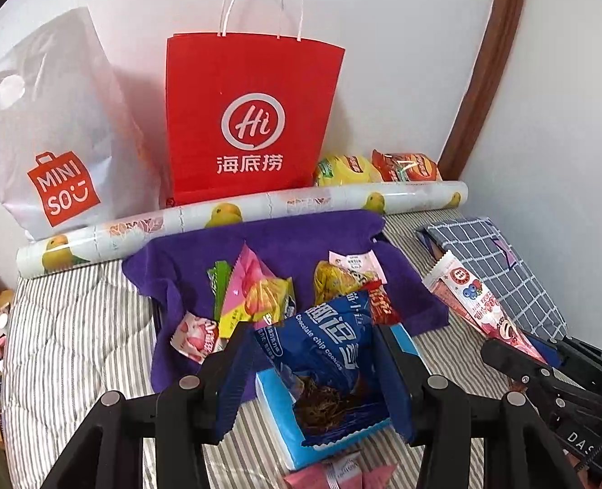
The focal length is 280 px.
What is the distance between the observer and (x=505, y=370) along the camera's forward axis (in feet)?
0.413

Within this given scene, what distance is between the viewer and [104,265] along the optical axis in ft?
1.050

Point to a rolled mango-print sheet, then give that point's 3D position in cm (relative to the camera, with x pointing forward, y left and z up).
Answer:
(245,215), at (36.8, 7.4, 3.9)

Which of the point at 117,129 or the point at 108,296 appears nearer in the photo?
the point at 117,129

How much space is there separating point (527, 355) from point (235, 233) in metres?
0.345

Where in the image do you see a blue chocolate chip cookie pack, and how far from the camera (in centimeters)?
[331, 365], 10.1 centimeters

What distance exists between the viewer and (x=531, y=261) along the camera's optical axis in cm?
52.2

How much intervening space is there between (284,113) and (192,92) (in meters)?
0.125

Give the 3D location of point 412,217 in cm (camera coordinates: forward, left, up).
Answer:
(53.0, -22.5, 5.7)

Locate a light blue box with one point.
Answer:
(290, 423)

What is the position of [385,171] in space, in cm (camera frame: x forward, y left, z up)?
(56.7, -17.9, 15.9)

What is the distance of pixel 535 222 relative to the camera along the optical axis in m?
0.500

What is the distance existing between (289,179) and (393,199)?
0.186 metres

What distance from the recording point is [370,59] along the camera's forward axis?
1.453ft

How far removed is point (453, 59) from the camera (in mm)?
484

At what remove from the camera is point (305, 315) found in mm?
113

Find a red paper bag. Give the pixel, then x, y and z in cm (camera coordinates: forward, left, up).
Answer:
[250,115], at (32.7, 6.6, 16.5)

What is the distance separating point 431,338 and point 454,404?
30.8cm

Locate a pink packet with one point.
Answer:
(340, 487)

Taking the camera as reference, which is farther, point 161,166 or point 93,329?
point 161,166

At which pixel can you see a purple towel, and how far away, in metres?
[281,242], 0.392 metres

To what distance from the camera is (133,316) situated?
27.8cm

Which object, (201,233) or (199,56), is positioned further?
(201,233)
